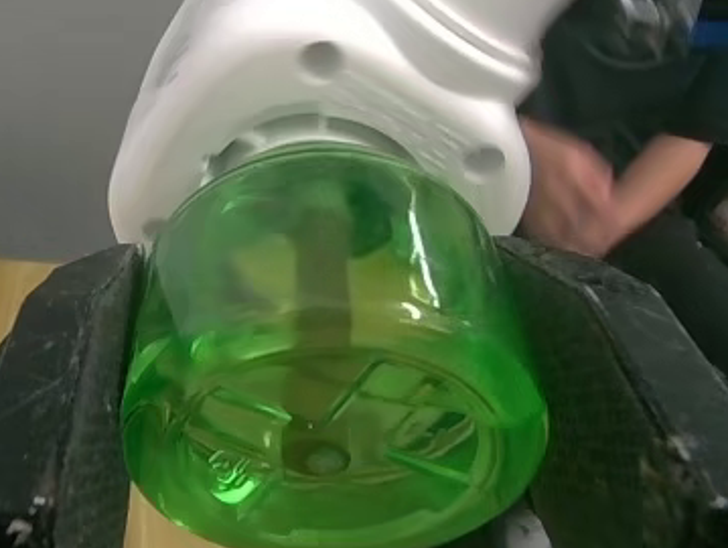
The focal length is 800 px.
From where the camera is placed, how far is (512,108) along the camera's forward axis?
106 mm

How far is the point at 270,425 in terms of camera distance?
0.277 feet

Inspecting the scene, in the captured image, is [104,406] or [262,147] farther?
[262,147]

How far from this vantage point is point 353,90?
9.9cm

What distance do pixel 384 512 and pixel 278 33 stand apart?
5.7 cm

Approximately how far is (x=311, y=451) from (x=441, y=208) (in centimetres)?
3.0

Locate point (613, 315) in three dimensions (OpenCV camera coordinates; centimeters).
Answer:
(2.2, 0.4, 7.8)

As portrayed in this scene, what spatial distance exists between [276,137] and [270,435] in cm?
3.7

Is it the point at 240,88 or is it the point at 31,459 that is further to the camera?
the point at 240,88

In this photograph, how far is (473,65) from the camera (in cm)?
9.9

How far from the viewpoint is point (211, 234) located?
0.287 feet

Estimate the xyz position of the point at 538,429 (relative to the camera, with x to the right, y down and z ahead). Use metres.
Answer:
(0.017, 0.015, 0.084)

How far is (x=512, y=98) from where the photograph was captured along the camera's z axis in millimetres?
105

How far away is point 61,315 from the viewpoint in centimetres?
7.5

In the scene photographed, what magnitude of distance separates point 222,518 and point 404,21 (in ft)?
0.203

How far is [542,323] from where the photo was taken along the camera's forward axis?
0.291 feet

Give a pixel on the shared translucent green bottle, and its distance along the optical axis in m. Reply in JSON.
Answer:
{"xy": [325, 346], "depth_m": 0.076}
